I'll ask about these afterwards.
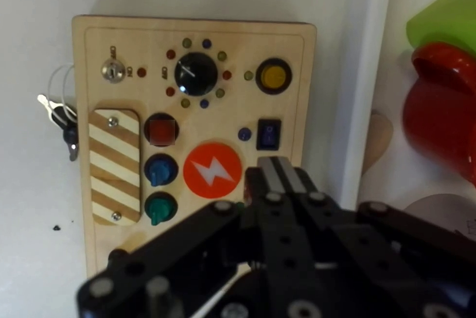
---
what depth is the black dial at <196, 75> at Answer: 21.5 centimetres
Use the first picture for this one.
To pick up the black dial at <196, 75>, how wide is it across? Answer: 2.6 centimetres
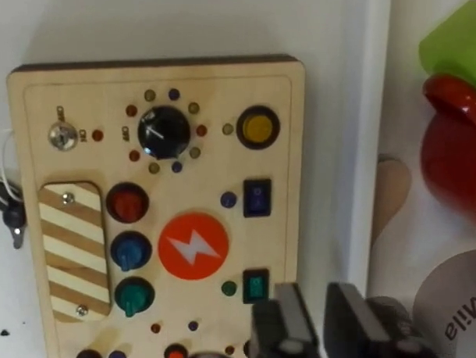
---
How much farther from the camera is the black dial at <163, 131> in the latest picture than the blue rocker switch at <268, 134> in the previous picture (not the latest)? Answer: 4.9 centimetres
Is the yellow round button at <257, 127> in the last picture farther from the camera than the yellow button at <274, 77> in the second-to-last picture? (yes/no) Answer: Yes
